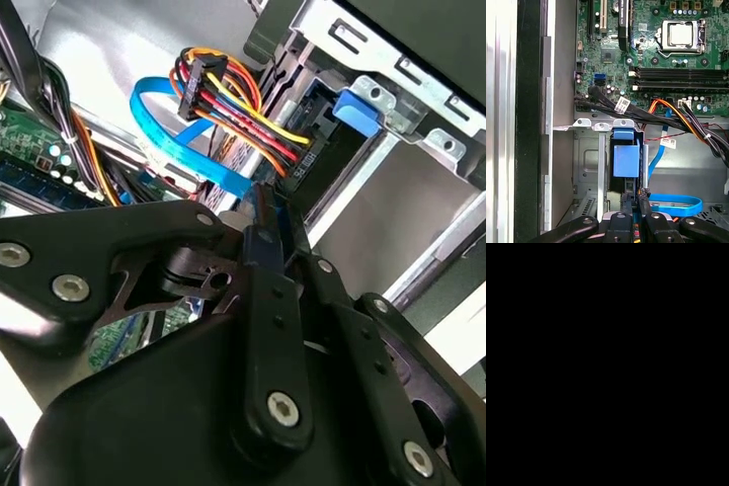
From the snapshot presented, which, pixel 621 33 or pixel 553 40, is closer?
pixel 553 40

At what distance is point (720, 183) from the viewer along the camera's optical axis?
307mm

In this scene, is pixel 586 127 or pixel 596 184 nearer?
pixel 586 127

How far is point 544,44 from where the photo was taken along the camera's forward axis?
157mm

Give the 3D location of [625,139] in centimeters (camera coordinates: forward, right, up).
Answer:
(16.6, 1.5, -1.5)

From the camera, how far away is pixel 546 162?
0.159m

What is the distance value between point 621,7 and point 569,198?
0.857 feet

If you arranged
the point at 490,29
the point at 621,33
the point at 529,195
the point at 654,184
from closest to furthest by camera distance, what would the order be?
the point at 529,195, the point at 621,33, the point at 654,184, the point at 490,29

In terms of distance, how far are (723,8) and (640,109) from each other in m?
0.215

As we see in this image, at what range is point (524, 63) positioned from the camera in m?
0.154

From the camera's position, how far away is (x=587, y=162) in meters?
0.323

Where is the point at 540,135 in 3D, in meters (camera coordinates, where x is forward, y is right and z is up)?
(0.155, -0.051, -0.011)

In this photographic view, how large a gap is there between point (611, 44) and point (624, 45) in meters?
0.048

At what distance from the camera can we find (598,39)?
1.001 feet

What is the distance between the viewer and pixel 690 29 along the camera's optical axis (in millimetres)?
291

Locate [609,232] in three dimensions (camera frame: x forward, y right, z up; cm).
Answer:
(9.4, 0.1, -5.3)

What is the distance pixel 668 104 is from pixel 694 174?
0.438ft

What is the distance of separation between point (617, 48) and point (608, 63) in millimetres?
25

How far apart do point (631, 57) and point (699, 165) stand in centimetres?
20.2

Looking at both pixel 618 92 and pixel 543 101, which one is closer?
pixel 543 101

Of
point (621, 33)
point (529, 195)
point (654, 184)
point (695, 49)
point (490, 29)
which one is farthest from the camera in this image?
point (490, 29)

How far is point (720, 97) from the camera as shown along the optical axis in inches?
11.46

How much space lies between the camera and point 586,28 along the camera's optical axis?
1.012ft
